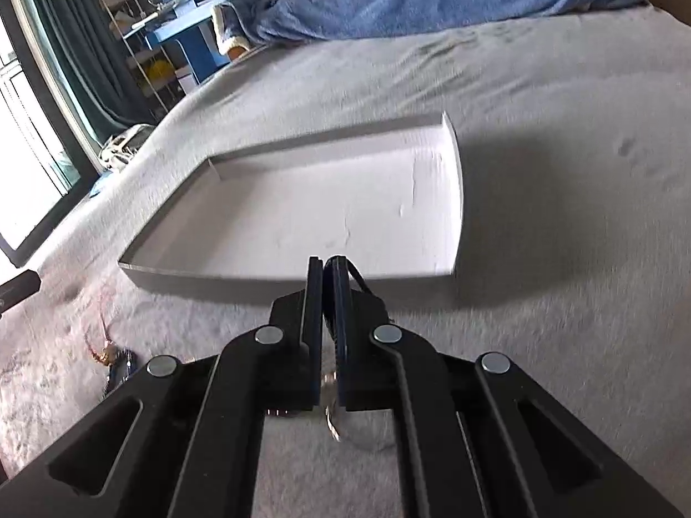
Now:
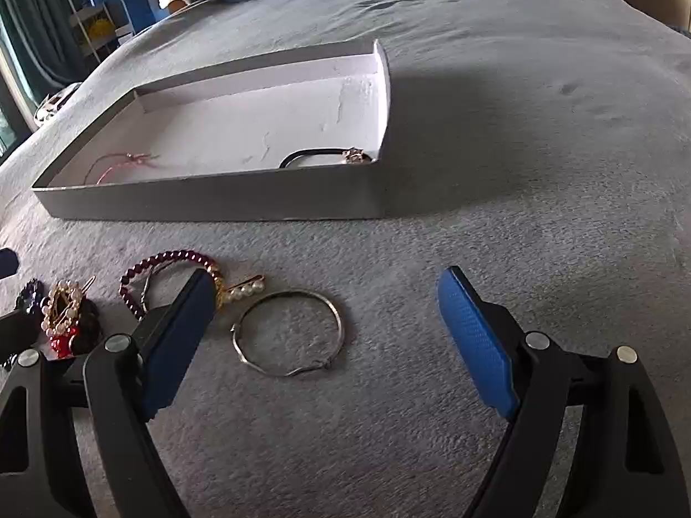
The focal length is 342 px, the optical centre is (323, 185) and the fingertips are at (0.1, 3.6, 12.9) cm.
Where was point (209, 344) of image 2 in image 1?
[306, 423]
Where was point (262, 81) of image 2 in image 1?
[335, 152]
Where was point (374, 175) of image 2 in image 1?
[452, 282]
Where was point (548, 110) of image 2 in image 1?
[608, 176]
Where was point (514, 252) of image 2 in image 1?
[568, 339]
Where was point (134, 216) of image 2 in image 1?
[225, 298]
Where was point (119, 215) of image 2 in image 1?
[210, 297]
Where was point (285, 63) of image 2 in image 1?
[356, 135]
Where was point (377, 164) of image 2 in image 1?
[454, 271]
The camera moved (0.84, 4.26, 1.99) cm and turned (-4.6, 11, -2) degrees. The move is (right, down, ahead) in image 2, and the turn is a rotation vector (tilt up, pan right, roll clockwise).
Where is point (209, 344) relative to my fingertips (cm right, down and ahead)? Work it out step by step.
Same point in image 1: (306, 423)
Lens distortion: too large to triangulate
Depth by eye ≈ 13.8 cm
Right of the camera ≈ -5.2 cm
Down from the camera ≈ 7.2 cm
From the fingertips = (right, down, depth) - fingertips = (-5.2, 7.2, 13.8) - (0.1, 3.6, 12.9) = (-5.3, 3.6, 0.9) cm
Between the fingers? no
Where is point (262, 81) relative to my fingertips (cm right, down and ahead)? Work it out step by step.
Same point in image 1: (335, 152)
Lens distortion: too large to triangulate
Depth by eye ≈ 33.2 cm
Right of the camera ≈ -6.2 cm
Down from the camera ≈ -10.6 cm
From the fingertips = (right, down, depth) - fingertips = (-6.2, -10.6, 33.2) - (0.1, 3.6, 12.9) = (-6.3, -14.2, 20.3) cm
Between the fingers? no
